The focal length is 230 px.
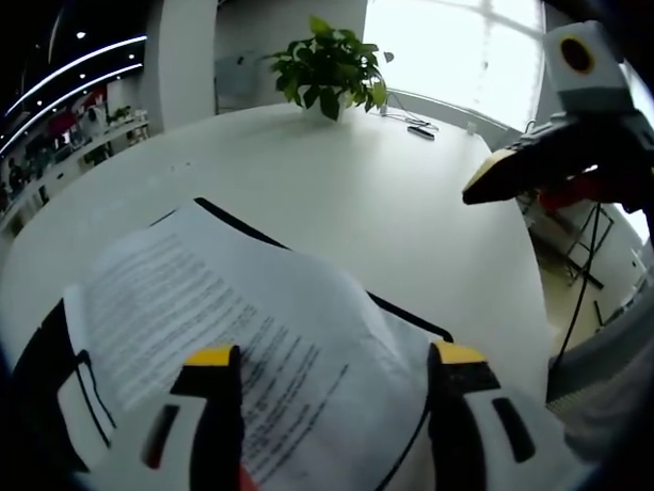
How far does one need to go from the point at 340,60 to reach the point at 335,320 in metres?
0.669

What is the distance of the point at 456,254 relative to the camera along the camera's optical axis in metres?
0.210

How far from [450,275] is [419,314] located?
6.0 centimetres

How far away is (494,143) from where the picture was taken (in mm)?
1472

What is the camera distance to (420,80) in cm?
155.4

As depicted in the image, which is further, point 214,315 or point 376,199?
point 376,199

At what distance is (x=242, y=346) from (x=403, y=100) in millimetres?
2264

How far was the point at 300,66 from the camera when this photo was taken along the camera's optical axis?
498mm

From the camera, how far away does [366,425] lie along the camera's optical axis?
3.44 inches

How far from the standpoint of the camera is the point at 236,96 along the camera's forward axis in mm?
2464

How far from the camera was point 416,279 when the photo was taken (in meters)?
0.183

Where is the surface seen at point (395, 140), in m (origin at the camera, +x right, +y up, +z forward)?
(0.187, 0.290, 0.552)

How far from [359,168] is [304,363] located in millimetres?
319

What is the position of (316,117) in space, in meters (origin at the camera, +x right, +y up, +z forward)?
(-0.035, 0.383, 0.600)

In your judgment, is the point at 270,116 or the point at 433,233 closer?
the point at 433,233

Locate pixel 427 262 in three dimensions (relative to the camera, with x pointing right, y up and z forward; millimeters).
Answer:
(95, -16, 199)

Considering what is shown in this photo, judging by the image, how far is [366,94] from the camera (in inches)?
23.94

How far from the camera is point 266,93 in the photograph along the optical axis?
7.500ft

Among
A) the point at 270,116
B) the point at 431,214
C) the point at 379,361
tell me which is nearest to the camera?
the point at 379,361

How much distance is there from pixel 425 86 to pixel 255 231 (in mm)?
2225

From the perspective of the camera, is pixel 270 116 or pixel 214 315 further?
pixel 270 116

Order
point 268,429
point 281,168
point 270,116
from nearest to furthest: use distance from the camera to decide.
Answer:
point 268,429
point 281,168
point 270,116

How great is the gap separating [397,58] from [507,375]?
7.909 feet
